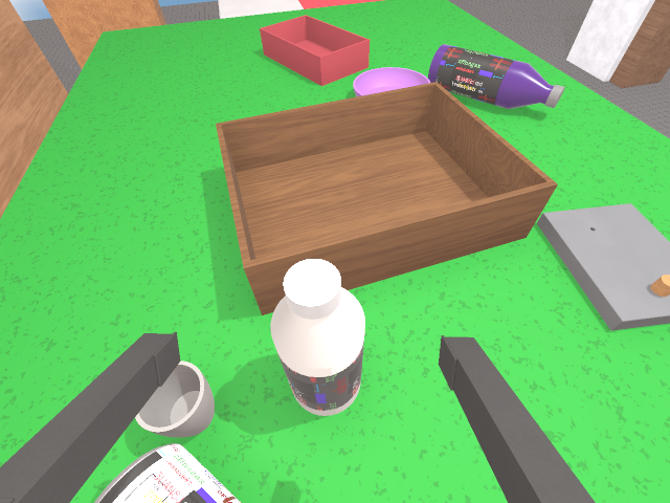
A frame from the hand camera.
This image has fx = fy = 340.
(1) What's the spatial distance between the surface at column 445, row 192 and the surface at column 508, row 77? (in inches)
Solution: 9.5
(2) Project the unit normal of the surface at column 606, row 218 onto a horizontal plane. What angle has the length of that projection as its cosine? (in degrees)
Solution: 90
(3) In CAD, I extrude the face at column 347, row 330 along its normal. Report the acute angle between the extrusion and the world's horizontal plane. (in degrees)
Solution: 30
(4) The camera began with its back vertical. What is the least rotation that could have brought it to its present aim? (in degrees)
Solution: 50
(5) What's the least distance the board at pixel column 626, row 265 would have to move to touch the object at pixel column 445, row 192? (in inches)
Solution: 0.8
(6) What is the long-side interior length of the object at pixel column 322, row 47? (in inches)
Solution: 7.6
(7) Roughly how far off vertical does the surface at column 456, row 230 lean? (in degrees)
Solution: 0
